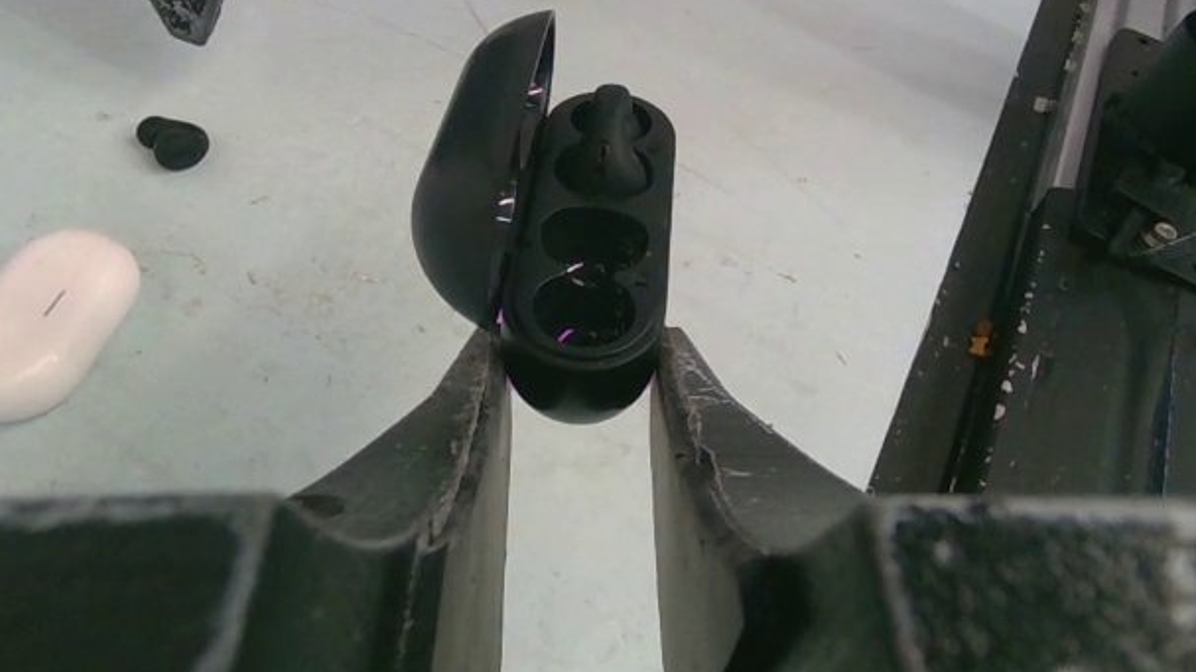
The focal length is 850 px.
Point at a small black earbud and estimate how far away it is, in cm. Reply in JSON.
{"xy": [178, 142], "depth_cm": 32.1}
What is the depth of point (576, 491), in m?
0.268
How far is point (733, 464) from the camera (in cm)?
8.9
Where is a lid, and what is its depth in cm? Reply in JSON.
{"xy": [473, 186], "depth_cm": 11.7}
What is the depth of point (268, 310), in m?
0.292
